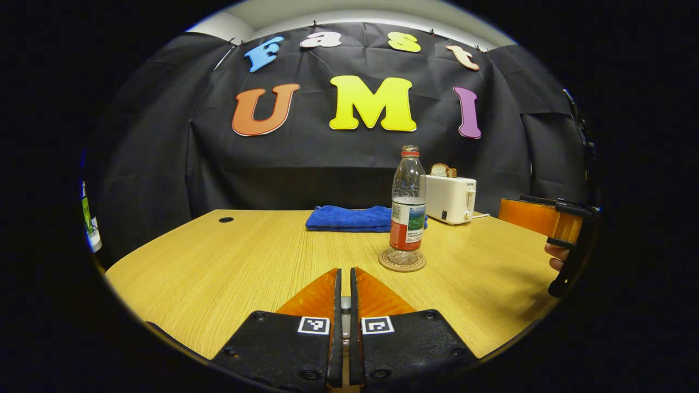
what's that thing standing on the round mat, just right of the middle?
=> it's a clear bottle with a red cap and a label on it.
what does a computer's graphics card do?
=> it handles drawing images and video so they can be shown on the screen.
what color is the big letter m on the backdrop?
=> bright yellow
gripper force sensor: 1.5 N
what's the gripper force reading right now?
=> 1.5 N
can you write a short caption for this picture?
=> a robot gripper faces a tabletop with a few everyday items in front of a black curtain with colorful letters.
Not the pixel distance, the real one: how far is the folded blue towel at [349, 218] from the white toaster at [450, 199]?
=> Approximately 29.2 cm.
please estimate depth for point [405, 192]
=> The depth is 24.4 cm.
